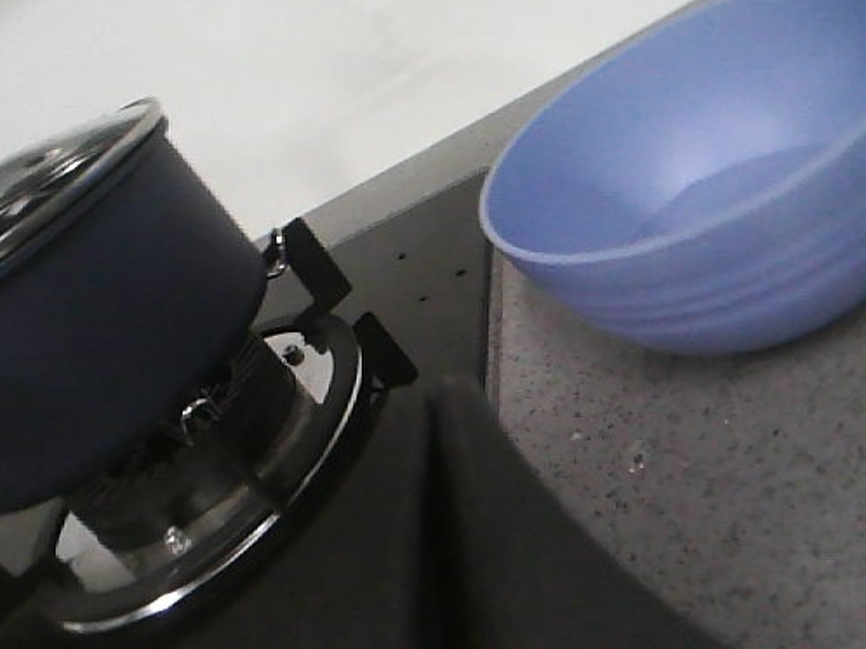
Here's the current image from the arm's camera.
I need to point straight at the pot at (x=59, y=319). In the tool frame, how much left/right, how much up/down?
left by 12.8 cm, then down by 6.5 cm
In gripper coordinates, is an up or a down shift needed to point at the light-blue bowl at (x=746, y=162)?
down
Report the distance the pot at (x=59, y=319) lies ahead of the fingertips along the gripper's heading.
16.4 cm
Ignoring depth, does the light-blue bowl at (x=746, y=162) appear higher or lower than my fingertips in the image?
higher
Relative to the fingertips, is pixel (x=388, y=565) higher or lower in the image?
lower
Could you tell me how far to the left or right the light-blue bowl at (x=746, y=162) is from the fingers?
right by 12.2 cm
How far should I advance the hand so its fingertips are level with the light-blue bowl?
21.8 cm
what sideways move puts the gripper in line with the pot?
left by 12.8 cm
